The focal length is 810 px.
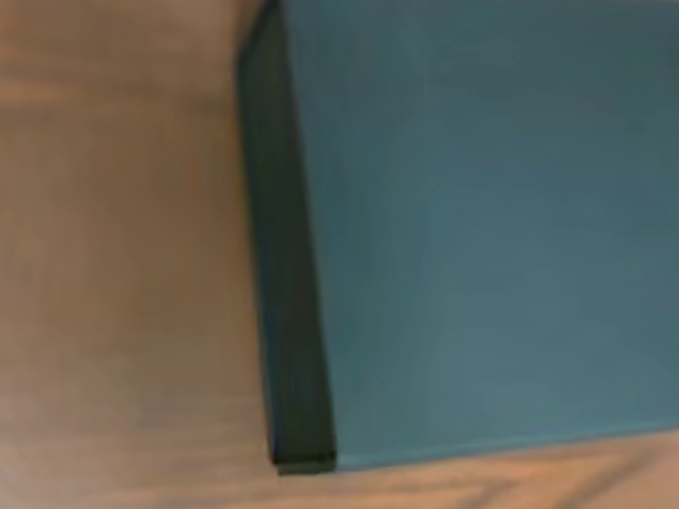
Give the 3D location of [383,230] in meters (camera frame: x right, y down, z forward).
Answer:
(0.015, -0.008, 0.283)

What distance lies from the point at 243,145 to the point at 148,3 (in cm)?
8.0

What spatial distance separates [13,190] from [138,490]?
13.1 cm

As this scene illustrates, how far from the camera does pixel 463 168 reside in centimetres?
30.0

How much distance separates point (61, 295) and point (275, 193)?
0.317 ft

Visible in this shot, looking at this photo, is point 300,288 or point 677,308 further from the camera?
point 677,308

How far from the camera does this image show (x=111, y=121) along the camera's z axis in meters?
0.348

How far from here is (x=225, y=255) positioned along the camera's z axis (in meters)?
0.349

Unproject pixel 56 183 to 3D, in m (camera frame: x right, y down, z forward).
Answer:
(-0.118, -0.029, 0.333)

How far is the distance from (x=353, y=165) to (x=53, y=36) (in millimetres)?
157

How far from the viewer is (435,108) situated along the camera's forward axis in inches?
11.94

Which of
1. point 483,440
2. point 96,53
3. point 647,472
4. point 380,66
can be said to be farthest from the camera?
point 647,472

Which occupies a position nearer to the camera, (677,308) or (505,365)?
(505,365)

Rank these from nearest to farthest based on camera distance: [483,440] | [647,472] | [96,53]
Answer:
[483,440] → [96,53] → [647,472]

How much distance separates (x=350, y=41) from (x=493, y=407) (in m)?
0.141

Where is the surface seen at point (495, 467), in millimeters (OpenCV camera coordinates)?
(70, 96, 365)

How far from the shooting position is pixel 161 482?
1.033 feet

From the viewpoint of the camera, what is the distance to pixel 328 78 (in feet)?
0.957

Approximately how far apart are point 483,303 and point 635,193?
0.085 meters

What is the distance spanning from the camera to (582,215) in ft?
1.025

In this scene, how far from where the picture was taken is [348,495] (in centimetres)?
33.9

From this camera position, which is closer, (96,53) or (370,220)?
(370,220)

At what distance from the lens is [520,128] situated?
0.313m
